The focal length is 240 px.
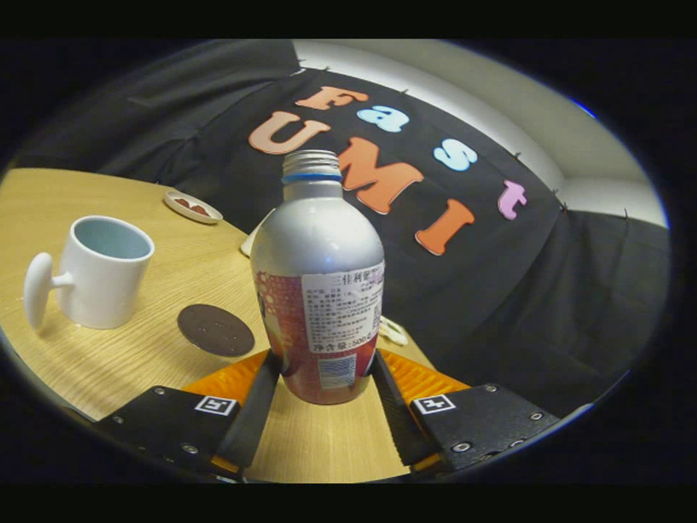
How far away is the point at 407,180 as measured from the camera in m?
0.878

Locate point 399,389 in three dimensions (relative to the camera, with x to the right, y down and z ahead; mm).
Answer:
(25, 65, 90)

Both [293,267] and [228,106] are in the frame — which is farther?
[228,106]

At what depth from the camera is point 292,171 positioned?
0.319 feet

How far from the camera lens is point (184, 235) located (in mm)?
414

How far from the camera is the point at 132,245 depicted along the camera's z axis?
16.2cm

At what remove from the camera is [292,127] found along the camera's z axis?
0.818 m

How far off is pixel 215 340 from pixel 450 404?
0.253m

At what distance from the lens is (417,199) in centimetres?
89.0

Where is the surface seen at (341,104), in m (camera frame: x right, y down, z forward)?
(-0.002, -0.782, 0.820)

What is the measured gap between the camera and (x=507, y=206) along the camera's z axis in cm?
90.2

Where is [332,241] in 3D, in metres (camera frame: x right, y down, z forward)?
(-0.006, -0.009, 0.089)

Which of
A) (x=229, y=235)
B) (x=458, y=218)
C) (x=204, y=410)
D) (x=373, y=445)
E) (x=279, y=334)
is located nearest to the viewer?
(x=204, y=410)

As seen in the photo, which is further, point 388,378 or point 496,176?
point 496,176

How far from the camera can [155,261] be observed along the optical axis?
26.5 centimetres

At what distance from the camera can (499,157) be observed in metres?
0.878

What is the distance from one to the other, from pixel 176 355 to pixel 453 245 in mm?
983

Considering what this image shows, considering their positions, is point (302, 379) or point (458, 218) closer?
point (302, 379)

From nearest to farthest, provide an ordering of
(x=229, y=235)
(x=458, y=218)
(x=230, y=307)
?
(x=230, y=307), (x=229, y=235), (x=458, y=218)

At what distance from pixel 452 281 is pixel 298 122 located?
0.994 m

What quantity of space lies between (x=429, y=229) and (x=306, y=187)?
88.8 cm

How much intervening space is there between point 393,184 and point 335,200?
0.859 m

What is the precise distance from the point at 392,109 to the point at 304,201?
107.1cm
